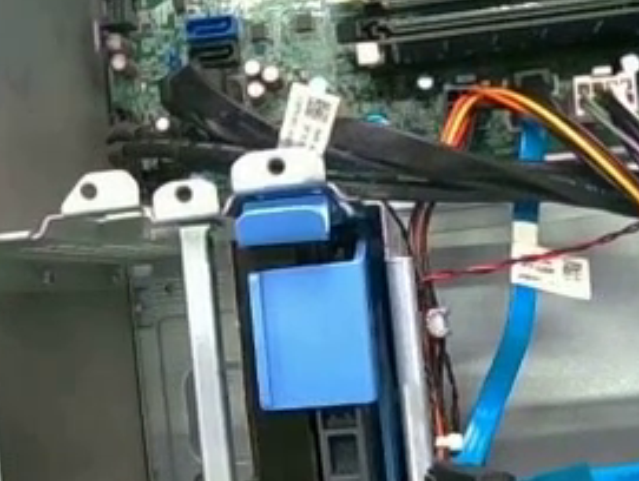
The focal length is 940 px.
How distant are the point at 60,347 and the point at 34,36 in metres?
0.085

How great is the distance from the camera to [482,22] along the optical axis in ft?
0.981

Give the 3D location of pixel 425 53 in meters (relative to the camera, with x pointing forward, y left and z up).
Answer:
(0.296, -0.033, 0.058)

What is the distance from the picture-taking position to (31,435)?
0.232 meters

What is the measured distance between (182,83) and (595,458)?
18.5 centimetres

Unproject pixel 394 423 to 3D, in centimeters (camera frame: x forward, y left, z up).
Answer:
(18.1, -1.5, -3.6)

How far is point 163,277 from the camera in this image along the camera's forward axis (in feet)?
1.092

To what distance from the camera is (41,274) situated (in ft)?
0.834

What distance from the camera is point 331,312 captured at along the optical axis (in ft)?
0.564

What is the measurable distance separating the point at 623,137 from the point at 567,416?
10.6cm

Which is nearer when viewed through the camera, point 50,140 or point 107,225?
point 107,225

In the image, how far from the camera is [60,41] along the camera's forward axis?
0.273m

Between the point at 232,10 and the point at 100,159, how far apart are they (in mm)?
69

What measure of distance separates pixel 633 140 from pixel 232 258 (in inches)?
5.28

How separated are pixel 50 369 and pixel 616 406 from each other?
0.187 m

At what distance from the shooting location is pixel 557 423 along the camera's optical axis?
319 millimetres

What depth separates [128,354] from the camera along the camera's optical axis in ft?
1.061

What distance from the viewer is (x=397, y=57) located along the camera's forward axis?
29.9cm

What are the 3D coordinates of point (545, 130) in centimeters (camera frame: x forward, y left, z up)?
(26.8, -6.4, 3.1)

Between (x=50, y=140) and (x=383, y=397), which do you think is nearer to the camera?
(x=383, y=397)
